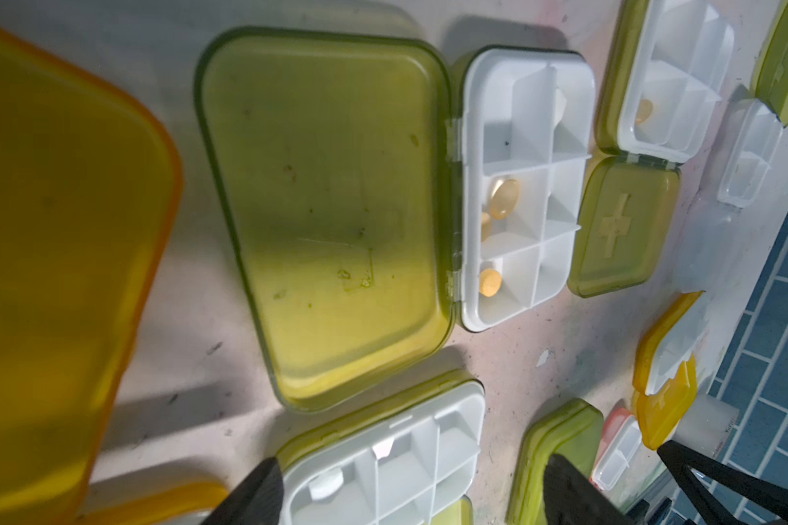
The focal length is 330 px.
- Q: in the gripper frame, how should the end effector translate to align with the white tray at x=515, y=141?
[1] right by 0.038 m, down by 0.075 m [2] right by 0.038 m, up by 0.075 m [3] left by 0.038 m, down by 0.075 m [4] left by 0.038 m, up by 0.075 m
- [2]
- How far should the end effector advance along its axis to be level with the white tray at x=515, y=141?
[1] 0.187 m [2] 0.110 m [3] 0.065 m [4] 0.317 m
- [3]
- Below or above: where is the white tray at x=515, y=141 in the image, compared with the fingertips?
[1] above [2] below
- [1]
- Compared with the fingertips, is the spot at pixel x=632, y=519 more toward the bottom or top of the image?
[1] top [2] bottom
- [2]
